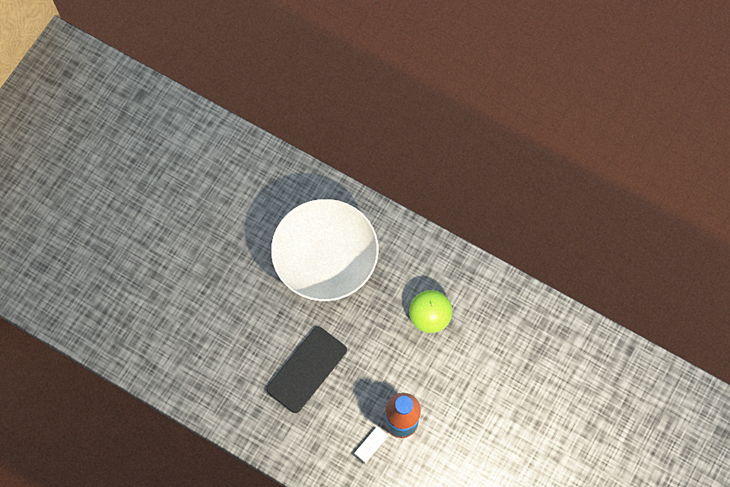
Would the bowl make it through a 0.27 m-wide passage? Answer yes or no. Answer: yes
What's the z-distance of the bowl from the camera (metres)? Answer: 2.41
In this image, is the phone narrower than 0.1 m? Answer yes or no. Answer: yes
